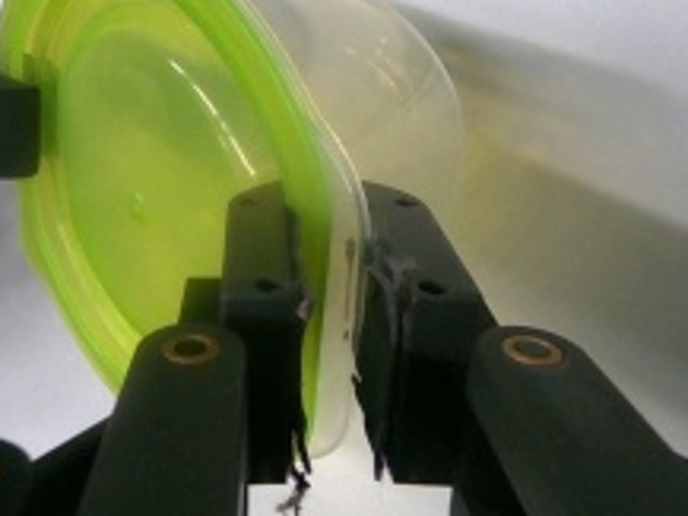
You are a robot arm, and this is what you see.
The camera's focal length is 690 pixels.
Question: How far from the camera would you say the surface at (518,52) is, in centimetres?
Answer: 17.5 cm

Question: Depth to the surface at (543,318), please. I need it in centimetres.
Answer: 15.6 cm

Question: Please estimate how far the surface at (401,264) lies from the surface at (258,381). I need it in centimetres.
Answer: 2.2 cm

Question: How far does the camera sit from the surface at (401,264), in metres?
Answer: 0.085 m

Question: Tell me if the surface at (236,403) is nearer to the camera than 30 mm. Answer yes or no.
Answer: No

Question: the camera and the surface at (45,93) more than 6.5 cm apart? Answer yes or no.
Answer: Yes

